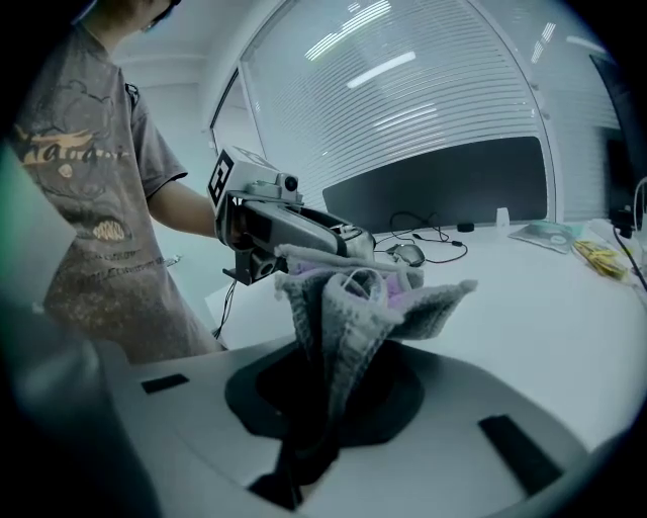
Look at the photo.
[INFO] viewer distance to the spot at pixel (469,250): 10.9 inches
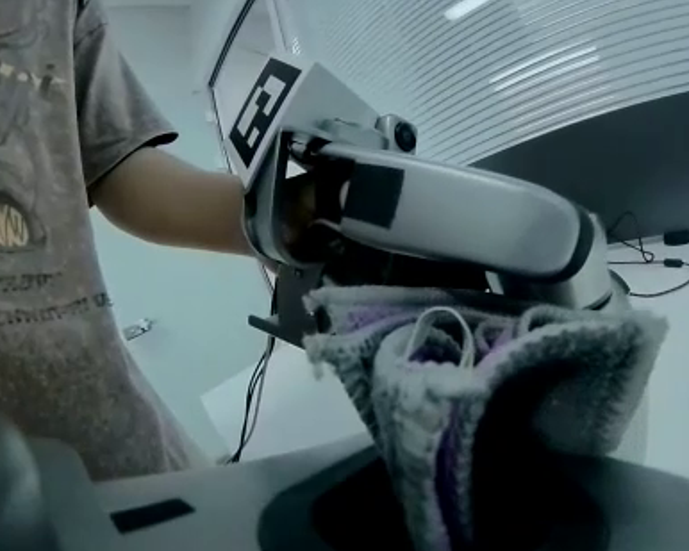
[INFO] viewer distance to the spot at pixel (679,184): 8.4 inches
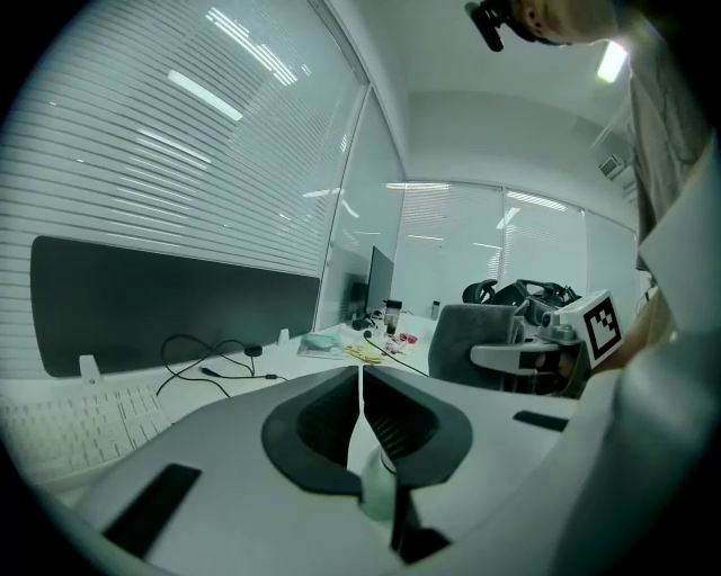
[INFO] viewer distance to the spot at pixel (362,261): 46.4 inches
